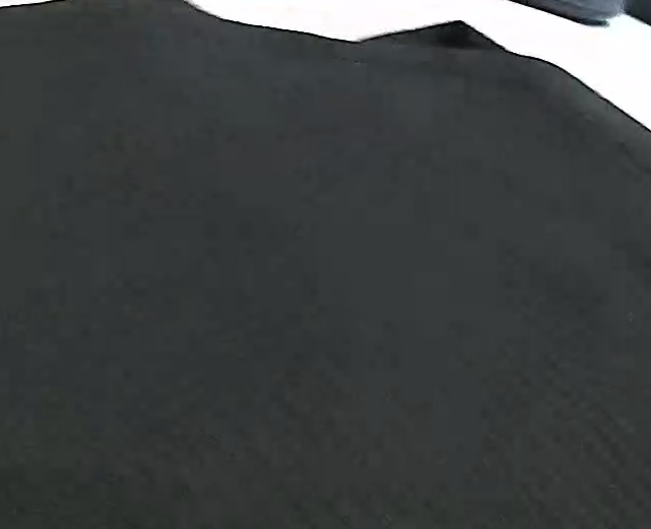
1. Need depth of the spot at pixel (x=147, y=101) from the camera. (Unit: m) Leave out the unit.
0.254
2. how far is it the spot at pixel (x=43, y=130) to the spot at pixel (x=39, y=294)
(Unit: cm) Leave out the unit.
9.8
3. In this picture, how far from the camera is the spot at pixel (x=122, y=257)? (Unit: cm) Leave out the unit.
18.2
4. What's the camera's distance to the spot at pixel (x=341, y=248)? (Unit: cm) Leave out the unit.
19.3
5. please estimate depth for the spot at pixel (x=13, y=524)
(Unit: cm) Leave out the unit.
11.9
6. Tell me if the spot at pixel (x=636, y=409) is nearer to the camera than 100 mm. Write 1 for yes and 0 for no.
0
